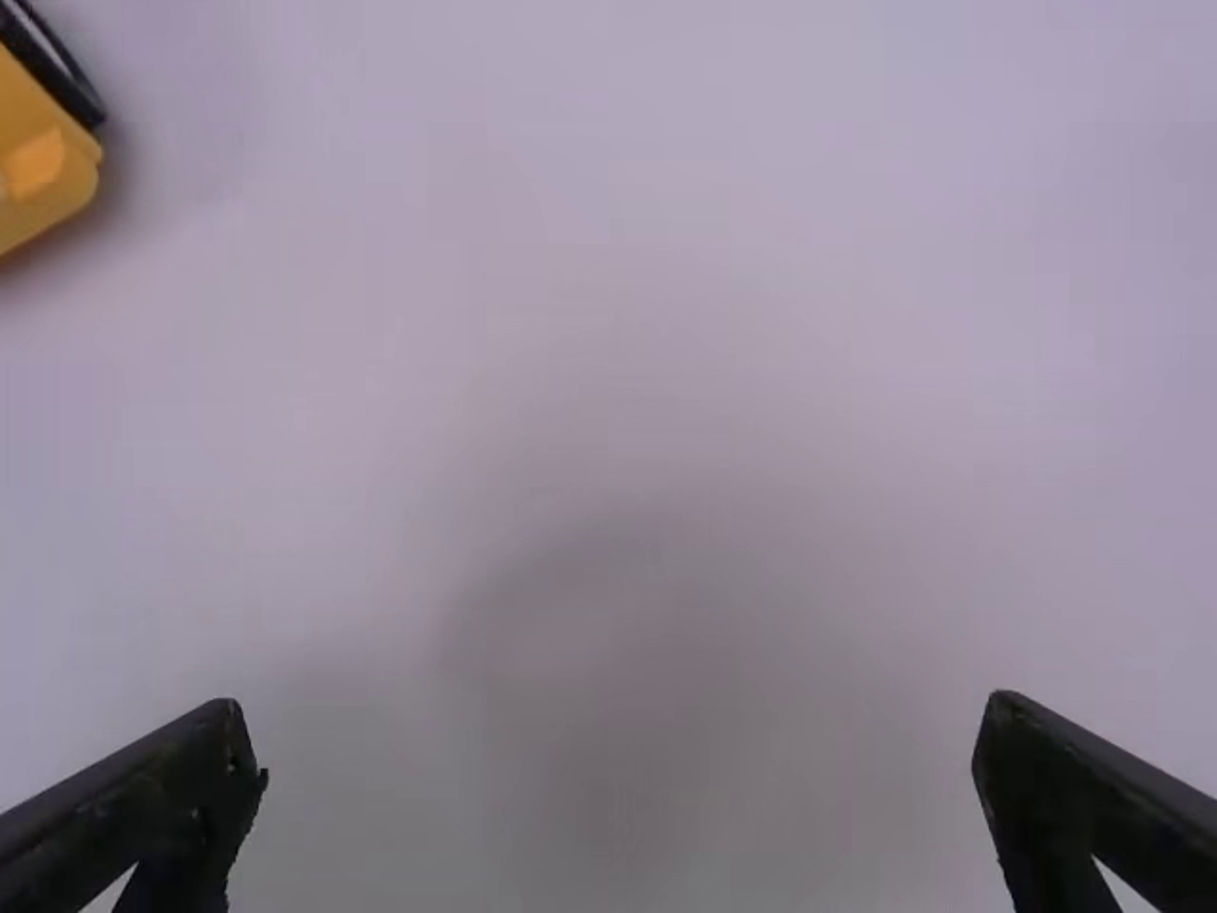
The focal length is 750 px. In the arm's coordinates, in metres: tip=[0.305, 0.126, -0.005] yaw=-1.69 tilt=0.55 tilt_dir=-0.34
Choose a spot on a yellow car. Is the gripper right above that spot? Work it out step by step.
Yellow car: pixel (52, 113)
Going straight down, the gripper lands at: (591, 684)
Error right in the image ≈ -0.078 m
Error up in the image ≈ 0.085 m
Image right, in the arm's axes = (cos(yaw), sin(yaw)) = (cos(-1.69), sin(-1.69)) = (-0.119, -0.993)
Image up, in the arm's axes = (-sin(yaw), cos(yaw)) = (0.993, -0.119)
Move = error right * image right + error up * image up = -0.078 * (-0.119, -0.993) + 0.085 * (0.993, -0.119) = (0.094, 0.067) m
Target = tip + move = (0.305, 0.126) + (0.094, 0.067) = (0.399, 0.193) m
Distance to move = sqrt(0.094^2 + 0.067^2) = 0.115 m
Lined up (within 0.02 m)? 0.115 >= 0.02, so no
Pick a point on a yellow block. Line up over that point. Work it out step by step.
Yellow block: pixel (48, 153)
Going straight down, the gripper lands at: (591, 684)
Error right in the image ≈ -0.079 m
Error up in the image ≈ 0.081 m
Image right, in the arm's axes = (cos(yaw), sin(yaw)) = (cos(-1.69), sin(-1.69)) = (-0.119, -0.993)
Image up, in the arm's axes = (-sin(yaw), cos(yaw)) = (0.993, -0.119)
Move = error right * image right + error up * image up = -0.079 * (-0.119, -0.993) + 0.081 * (0.993, -0.119) = (0.090, 0.069) m
Target = tip + move = (0.305, 0.126) + (0.090, 0.069) = (0.395, 0.195) m
Distance to move = sqrt(0.090^2 + 0.069^2) = 0.113 m
Lined up to begin with (within 0.02 m)? 0.113 >= 0.02, so no
